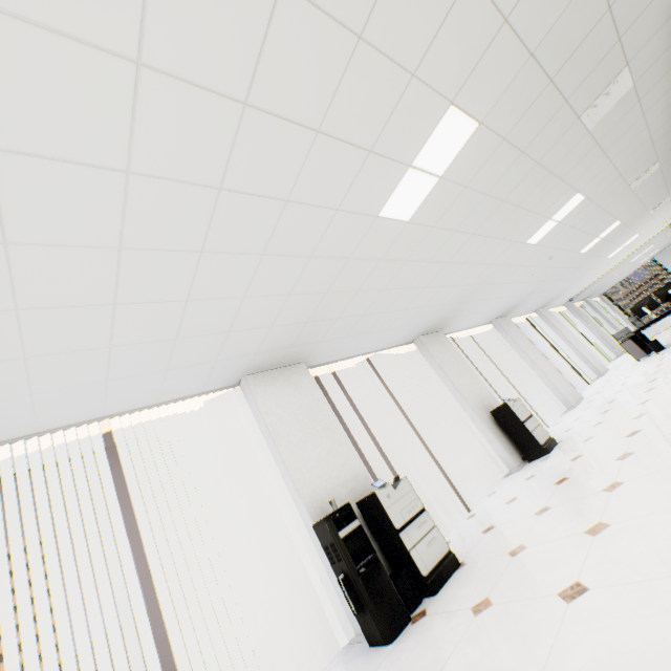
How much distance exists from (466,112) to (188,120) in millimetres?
2100

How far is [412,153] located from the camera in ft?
8.79

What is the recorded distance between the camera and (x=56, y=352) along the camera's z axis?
2430 millimetres

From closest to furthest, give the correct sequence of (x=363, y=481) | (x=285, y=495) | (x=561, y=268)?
(x=285, y=495), (x=363, y=481), (x=561, y=268)

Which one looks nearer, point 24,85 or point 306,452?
point 24,85

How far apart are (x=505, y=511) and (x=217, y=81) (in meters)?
5.12

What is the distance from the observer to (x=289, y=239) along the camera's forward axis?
274 centimetres

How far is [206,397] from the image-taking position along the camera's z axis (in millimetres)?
4242

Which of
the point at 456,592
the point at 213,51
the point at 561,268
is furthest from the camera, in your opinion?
the point at 561,268

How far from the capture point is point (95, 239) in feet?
6.31

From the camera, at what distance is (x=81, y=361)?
2625mm

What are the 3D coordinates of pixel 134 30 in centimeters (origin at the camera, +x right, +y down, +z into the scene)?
(-80, -121, 134)

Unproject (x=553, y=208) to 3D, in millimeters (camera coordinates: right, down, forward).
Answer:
(3354, -1964, 5172)

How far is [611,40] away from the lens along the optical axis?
282 centimetres

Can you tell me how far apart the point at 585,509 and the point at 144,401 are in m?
4.38

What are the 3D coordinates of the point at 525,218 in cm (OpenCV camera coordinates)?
(280, -172, 495)

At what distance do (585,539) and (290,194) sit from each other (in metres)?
3.36

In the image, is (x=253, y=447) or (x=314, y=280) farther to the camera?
(x=253, y=447)

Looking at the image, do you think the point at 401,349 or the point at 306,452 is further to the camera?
the point at 401,349

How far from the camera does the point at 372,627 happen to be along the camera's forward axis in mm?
2951

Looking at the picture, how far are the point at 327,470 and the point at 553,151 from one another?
4504 millimetres

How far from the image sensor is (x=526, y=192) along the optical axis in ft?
14.0

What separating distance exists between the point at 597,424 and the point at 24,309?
24.2ft
